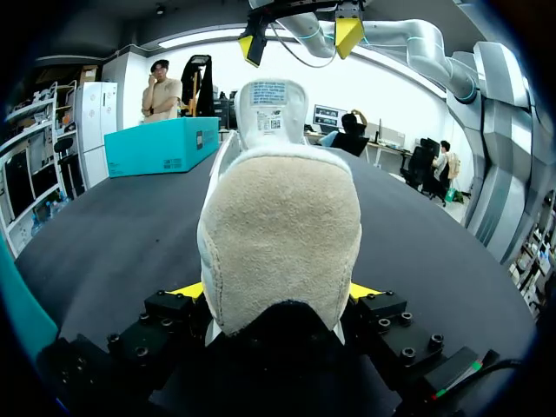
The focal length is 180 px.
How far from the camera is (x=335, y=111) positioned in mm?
2729

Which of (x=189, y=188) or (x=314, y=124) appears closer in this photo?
(x=189, y=188)

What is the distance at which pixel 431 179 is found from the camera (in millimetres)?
2509

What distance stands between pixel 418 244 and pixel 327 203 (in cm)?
24.1

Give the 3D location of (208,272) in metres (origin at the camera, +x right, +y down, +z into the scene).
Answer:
(-0.028, 0.025, 0.070)

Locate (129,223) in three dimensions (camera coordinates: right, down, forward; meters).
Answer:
(-0.212, 0.016, 0.203)

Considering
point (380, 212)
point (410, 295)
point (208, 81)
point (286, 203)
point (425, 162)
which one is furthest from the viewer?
point (425, 162)

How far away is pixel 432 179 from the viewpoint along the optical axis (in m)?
2.512

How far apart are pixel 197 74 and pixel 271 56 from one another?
135.2 centimetres

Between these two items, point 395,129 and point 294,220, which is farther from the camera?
point 395,129

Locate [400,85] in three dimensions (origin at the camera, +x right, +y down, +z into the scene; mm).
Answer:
(2574, -2637, 2442)

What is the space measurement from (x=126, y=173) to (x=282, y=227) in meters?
0.558

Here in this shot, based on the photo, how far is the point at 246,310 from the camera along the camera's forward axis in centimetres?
6.6

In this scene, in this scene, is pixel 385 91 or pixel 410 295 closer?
pixel 410 295

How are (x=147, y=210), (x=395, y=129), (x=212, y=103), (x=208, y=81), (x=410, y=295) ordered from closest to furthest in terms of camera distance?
(x=410, y=295) → (x=147, y=210) → (x=208, y=81) → (x=212, y=103) → (x=395, y=129)

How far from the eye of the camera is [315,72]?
242.4 centimetres

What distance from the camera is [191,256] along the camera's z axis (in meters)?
0.169

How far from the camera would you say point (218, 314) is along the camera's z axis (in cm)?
6.8

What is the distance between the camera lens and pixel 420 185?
2.686 m

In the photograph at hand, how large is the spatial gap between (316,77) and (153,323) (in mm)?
3456

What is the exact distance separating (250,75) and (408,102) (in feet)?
10.621

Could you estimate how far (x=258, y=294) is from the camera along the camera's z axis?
2.59 inches

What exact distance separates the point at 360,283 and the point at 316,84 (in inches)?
131.21
